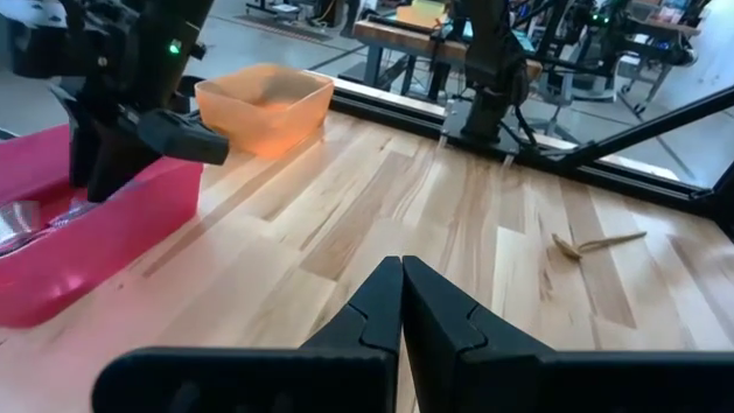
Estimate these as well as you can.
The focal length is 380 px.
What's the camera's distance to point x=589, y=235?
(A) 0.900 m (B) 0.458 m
B
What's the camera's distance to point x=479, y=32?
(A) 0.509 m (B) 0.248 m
A
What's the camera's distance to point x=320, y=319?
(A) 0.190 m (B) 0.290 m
B
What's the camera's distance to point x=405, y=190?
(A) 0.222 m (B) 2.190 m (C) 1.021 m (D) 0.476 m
D
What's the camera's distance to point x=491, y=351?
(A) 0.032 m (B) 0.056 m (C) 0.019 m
B
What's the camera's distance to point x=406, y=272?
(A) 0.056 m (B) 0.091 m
B
